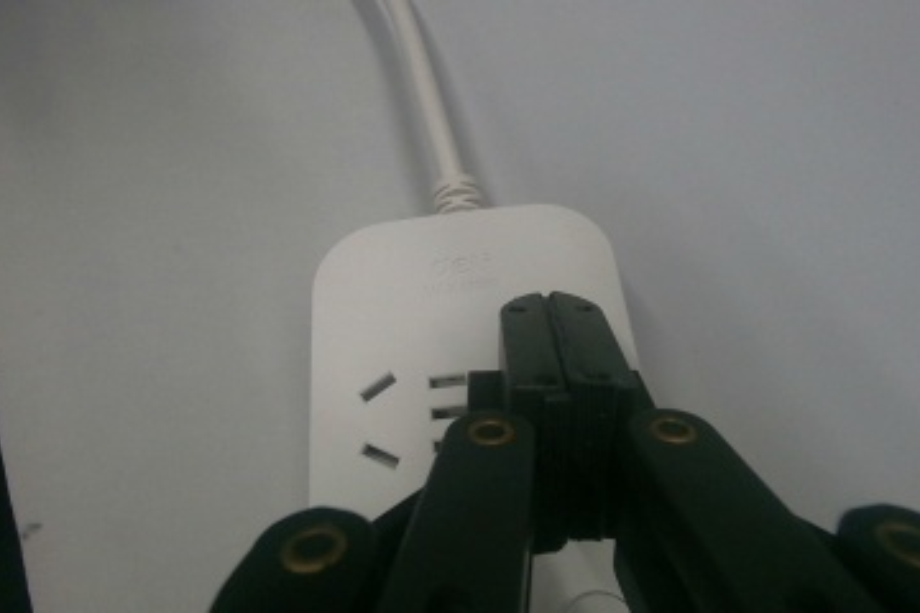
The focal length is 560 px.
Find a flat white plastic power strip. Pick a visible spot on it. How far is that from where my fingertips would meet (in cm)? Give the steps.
Where the fingertips would meet: pixel (528, 338), depth ≈ 11.2 cm
Flat white plastic power strip: pixel (456, 295), depth ≈ 12.0 cm
Ahead = object depth - fingertip depth = 12.0 - 11.2 = 0.8 cm
Right of the fingertips ≈ -1.5 cm
Down from the fingertips ≈ -0.9 cm
Distance = sqrt(ahead^2 + right^2 + down^2) = sqrt(0.8^2 + (-1.5)^2 + (-0.9)^2) = 1.9 cm
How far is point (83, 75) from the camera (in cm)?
19.5
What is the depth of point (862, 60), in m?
0.182
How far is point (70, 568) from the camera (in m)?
0.131
